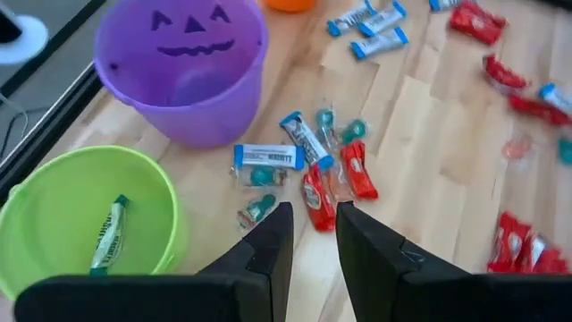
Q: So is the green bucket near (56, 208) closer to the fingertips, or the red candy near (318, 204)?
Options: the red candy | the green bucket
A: the red candy
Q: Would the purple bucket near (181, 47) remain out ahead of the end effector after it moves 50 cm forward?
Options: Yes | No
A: No
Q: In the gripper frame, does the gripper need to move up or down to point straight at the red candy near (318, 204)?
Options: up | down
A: down
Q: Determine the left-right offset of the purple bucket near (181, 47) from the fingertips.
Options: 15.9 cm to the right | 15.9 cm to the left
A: 15.9 cm to the left
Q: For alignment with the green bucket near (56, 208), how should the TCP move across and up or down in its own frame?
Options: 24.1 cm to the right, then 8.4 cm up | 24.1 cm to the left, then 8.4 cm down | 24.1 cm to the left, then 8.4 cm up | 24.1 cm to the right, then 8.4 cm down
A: 24.1 cm to the left, then 8.4 cm down
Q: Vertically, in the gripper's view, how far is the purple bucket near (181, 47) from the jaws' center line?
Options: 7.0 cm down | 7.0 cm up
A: 7.0 cm up
